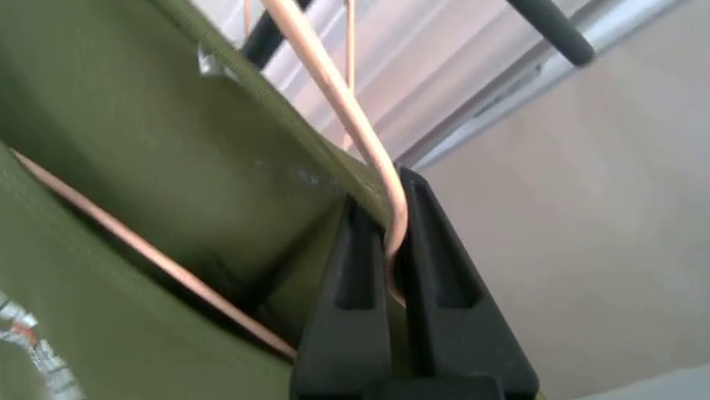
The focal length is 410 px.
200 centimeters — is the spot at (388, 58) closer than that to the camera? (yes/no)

Yes.

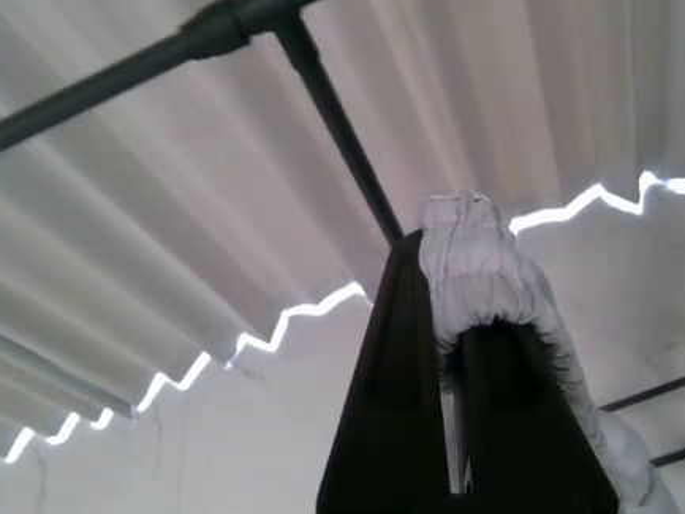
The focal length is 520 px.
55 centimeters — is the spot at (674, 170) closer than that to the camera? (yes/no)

No.

